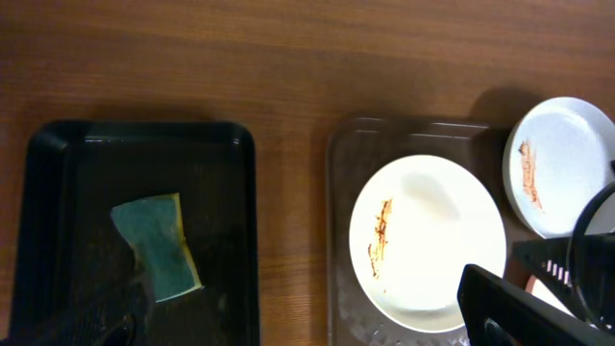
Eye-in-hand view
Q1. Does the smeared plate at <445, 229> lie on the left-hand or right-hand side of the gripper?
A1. Confirmed: right.

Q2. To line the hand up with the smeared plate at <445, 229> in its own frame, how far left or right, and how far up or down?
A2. The gripper should go 161 mm right and 146 mm down.

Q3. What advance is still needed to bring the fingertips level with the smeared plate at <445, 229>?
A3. 228 mm in the pointing direction.

